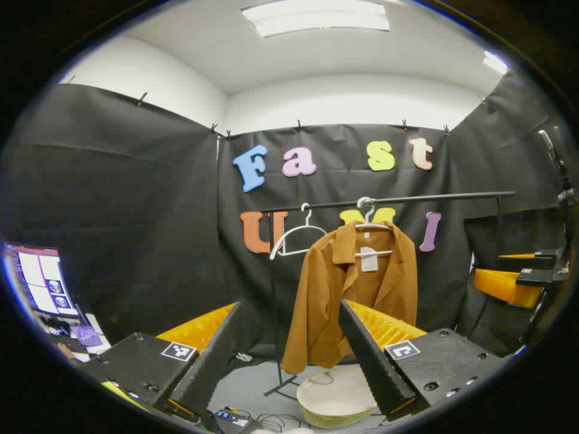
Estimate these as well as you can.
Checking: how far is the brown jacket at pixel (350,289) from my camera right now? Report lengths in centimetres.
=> 48.0 centimeters
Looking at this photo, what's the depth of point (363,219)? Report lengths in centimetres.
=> 106.6 centimeters
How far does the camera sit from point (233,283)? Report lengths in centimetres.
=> 117.3 centimeters
